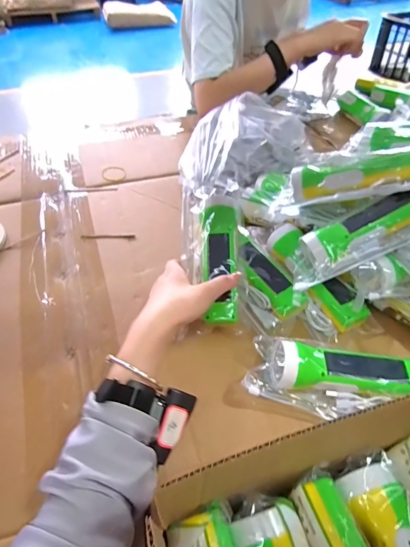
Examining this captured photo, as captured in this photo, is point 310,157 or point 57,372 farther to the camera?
point 310,157

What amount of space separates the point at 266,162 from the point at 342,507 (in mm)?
520

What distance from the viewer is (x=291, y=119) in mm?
633

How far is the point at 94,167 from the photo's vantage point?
72.3 centimetres

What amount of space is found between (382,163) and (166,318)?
0.329 metres

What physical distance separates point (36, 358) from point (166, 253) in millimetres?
239

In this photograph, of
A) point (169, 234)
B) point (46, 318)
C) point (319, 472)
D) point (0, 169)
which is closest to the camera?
point (319, 472)

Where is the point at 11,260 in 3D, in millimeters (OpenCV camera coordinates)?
(-300, -19, 547)

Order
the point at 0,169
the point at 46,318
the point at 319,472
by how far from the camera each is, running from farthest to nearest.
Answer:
the point at 0,169 → the point at 46,318 → the point at 319,472

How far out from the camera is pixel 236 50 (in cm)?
86.0

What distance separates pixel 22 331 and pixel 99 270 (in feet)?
0.435

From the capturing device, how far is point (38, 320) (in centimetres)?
46.7

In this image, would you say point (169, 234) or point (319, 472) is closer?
point (319, 472)

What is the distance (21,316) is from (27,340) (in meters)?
0.045

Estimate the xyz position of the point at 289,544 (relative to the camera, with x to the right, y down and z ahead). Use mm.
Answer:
(54, 174, 226)

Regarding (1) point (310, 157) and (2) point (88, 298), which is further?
(1) point (310, 157)

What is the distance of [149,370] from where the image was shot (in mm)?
337

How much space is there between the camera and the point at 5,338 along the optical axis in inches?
17.51

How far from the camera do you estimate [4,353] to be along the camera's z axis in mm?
429

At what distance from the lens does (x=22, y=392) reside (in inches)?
15.75

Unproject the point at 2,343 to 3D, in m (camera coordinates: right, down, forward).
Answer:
(-0.256, 0.088, 0.440)

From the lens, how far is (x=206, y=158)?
66.2 cm

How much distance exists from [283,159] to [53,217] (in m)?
0.400
